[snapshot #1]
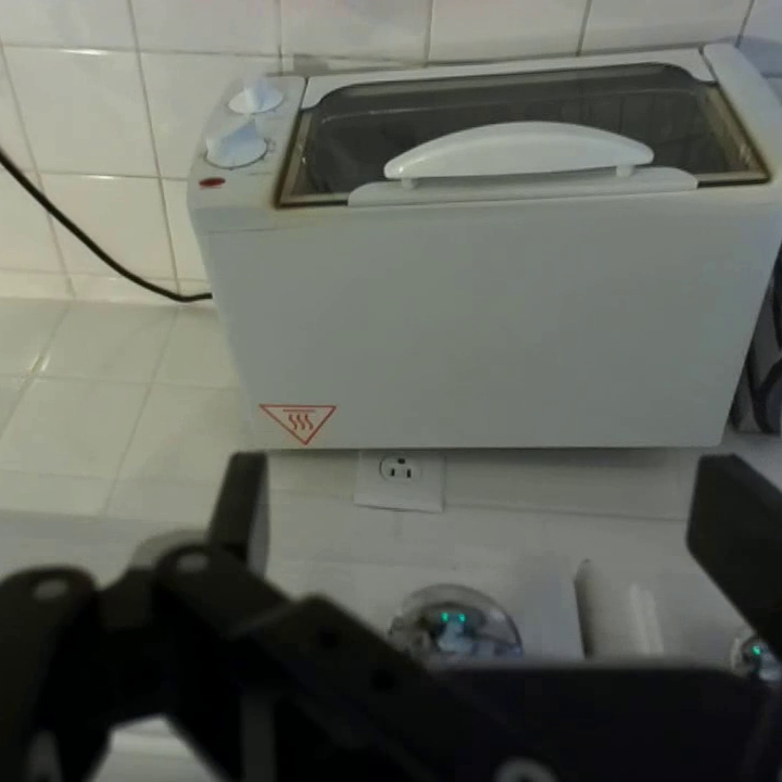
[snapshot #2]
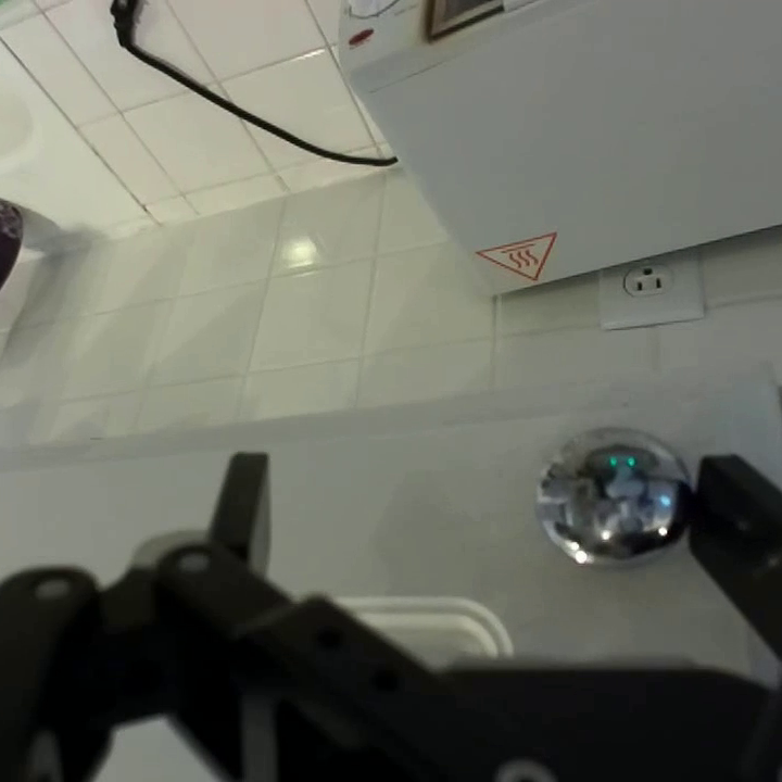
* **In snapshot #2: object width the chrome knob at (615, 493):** 0.031 m
